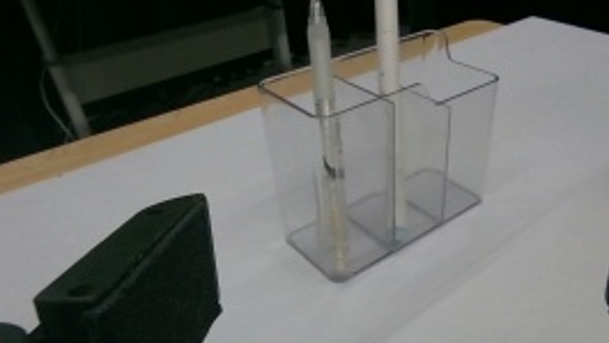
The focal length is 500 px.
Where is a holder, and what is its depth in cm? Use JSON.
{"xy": [364, 203], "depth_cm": 26.5}
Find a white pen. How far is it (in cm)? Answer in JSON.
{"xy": [332, 192], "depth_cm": 25.1}
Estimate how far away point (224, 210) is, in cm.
35.0
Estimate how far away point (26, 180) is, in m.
0.420
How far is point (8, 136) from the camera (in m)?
1.567
